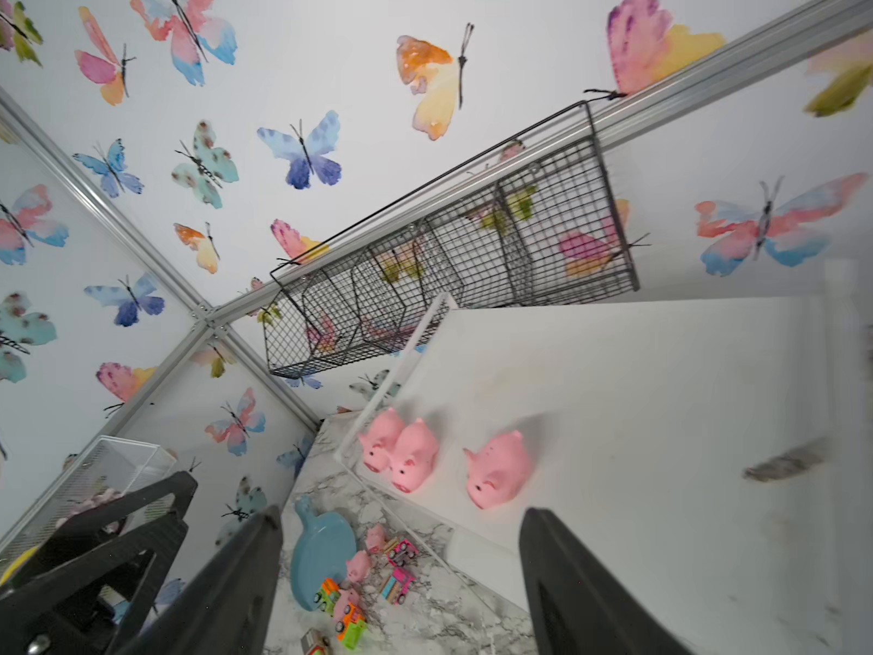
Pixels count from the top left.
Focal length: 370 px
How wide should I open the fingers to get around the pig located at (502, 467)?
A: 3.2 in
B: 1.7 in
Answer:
B: 1.7 in
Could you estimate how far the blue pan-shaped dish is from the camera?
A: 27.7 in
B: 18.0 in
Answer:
A: 27.7 in
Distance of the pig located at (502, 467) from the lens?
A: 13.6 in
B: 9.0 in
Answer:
B: 9.0 in
